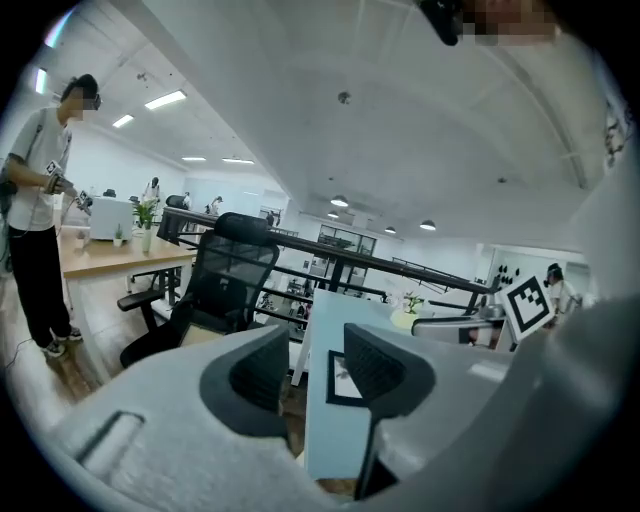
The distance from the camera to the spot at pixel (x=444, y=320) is 15.9 centimeters.
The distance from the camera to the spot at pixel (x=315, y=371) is 28.9 centimeters.
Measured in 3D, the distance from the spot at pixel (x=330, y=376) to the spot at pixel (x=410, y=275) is 93.7 centimeters.
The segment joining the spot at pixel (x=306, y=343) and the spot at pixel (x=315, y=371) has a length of 66.4 centimeters.
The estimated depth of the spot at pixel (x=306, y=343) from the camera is 87.2 centimeters.
